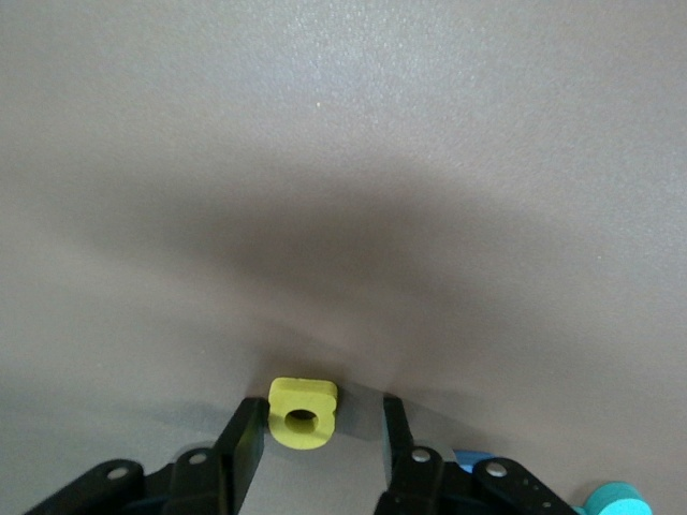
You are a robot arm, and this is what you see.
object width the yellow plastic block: 24 mm
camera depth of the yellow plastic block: 157 mm
